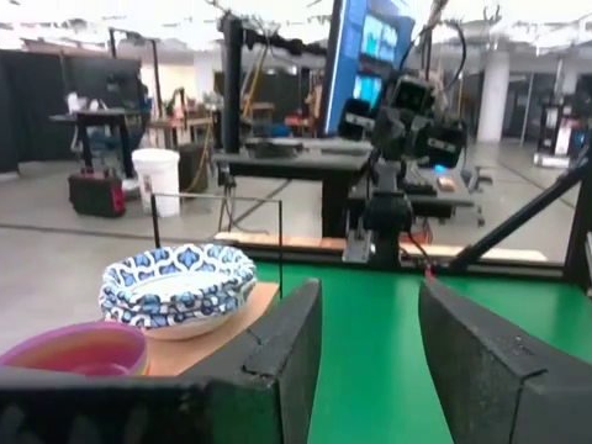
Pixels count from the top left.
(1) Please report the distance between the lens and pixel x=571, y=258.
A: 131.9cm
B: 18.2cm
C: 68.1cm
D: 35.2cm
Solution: C: 68.1cm
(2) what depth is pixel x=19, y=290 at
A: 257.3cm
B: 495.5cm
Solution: A: 257.3cm
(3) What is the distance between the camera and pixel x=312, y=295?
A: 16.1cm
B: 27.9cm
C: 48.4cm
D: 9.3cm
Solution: D: 9.3cm
